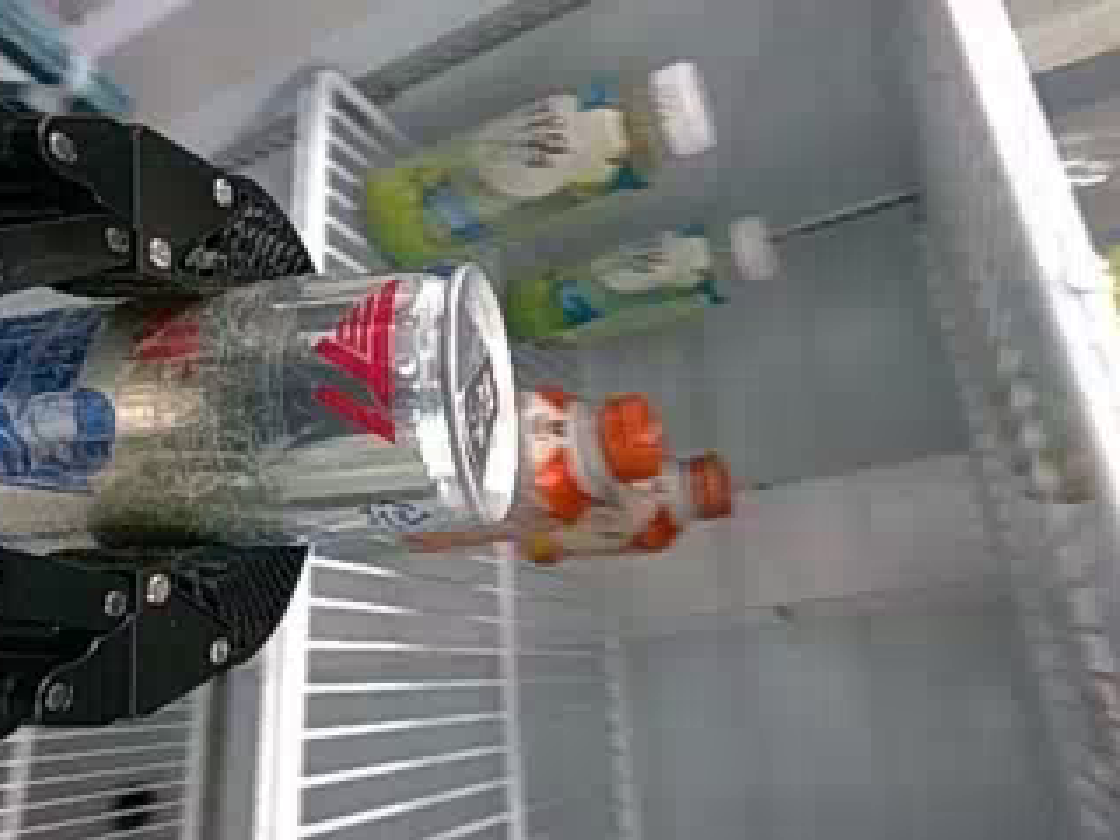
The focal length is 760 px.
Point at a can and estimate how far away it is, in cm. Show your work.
Location: (285, 411)
Opposite edges: (208, 304), (231, 544)
Size in pixels = √((231 − 208)² + (544 − 304)²) = 241 px
Real size ≈ 4.9 cm
Depth = focal length × real size / size in pixels = 760 × 4.9 / 241 = 15.5 cm
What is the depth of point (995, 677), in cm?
47.3
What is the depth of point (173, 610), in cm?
13.0
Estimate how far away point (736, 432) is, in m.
0.598
